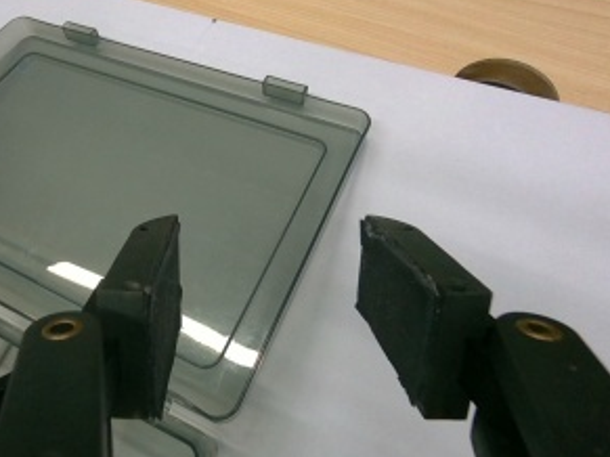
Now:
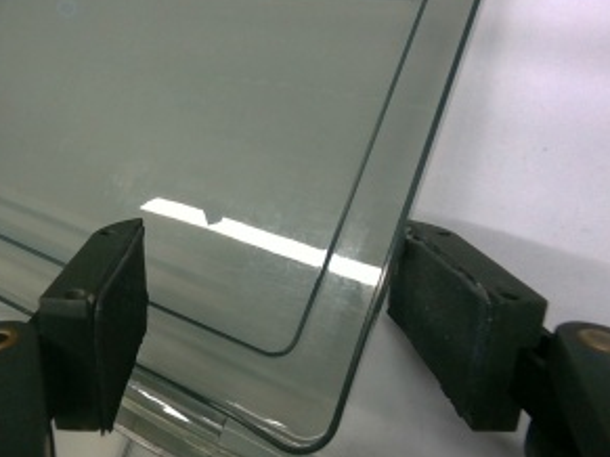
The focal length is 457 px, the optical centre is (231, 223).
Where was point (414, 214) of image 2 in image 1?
[301, 287]
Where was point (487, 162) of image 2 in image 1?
[348, 260]
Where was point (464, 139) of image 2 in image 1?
[336, 244]
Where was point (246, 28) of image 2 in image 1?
[208, 144]
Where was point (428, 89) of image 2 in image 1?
[319, 208]
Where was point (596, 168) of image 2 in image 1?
hidden
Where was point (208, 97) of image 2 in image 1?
[176, 188]
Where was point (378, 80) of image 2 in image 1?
[290, 198]
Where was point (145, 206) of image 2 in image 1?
hidden
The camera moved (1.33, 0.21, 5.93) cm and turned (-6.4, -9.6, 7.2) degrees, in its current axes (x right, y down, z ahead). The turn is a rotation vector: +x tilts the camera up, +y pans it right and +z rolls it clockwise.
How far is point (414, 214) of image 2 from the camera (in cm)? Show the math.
Same point in image 1: (301, 287)
Lens distortion: small
Corrected for the turn = (301, 287) rotated by (6.4, 9.6, -7.2) degrees = (386, 223)
Disparity in x = 386 - 414 = -28 px
Pixels from centre = 386 - 231 = 155 px
Depth = (focal length * move right - pixels from centre * move ahead) / disparity = (457 * 1.33 - 155 * 5.93) / (-28) = (607.81 - 919.15) / (-28) = -311.34 / (-28) = 11.1 cm
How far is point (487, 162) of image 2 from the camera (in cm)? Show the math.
Same point in image 1: (348, 260)
Lens distortion: small
Corrected for the turn = (348, 260) rotated by (6.4, 9.6, -7.2) degrees = (435, 189)
Disparity in x = 435 - 487 = -52 px
Pixels from centre = 435 - 231 = 204 px
Depth = (focal length * move right - pixels from centre * move ahead) / disparity = (457 * 1.33 - 204 * 5.93) / (-52) = (607.81 - 1209.72) / (-52) = -601.91 / (-52) = 11.6 cm
